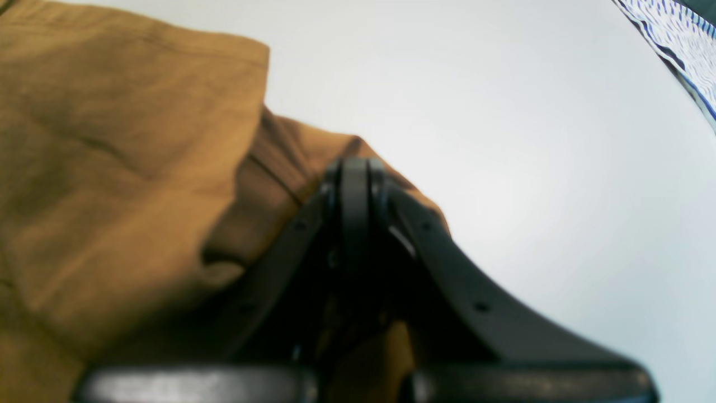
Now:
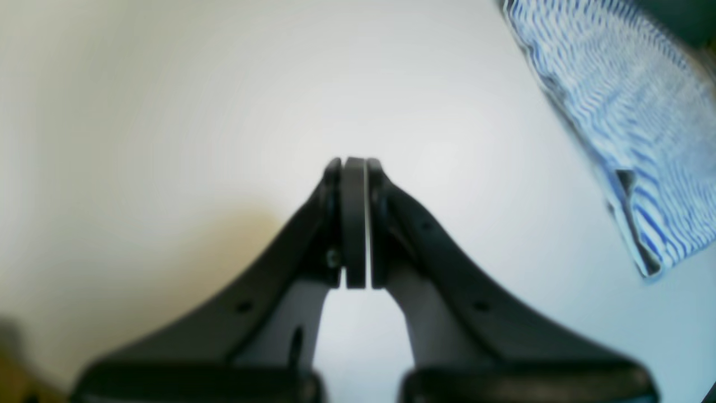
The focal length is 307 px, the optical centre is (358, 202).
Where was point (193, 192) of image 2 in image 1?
[361, 27]
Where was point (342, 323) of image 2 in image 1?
[502, 165]
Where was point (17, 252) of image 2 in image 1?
[228, 28]
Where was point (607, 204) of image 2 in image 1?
out of view
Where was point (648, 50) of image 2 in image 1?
out of view
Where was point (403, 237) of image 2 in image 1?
on the gripper
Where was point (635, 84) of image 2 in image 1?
out of view
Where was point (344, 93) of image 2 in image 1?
out of view
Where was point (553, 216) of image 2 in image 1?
out of view
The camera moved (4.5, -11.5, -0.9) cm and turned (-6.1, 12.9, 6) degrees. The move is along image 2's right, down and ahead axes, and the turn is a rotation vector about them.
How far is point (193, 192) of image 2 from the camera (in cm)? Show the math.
In image 1: (361, 27)
Lens distortion: small
With the camera's turn undone = (361, 27) rotated by (6.1, -12.9, -6) degrees = (266, -21)
Parallax in y = -21 - 192 = -213 px
Pixels from centre = -21 - 202 = -223 px
Depth = (focal length × move down - pixels from centre × move ahead) / parallax = (307 × (-11.5) - (-223) × (-0.9)) / (-213) = (-3530.5 - 200.7) / (-213) = -3731.2 / (-213) = 17.5 cm
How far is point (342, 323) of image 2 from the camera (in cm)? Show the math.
In image 1: (502, 165)
Lens distortion: small
With the camera's turn undone = (502, 165) rotated by (6.1, -12.9, -6) degrees = (421, 125)
Parallax in y = 125 - 323 = -198 px
Pixels from centre = 125 - 202 = -77 px
Depth = (focal length × move down - pixels from centre × move ahead) / parallax = (307 × (-11.5) - (-77) × (-0.9)) / (-198) = (-3530.5 - 69.3) / (-198) = -3599.8 / (-198) = 18.2 cm
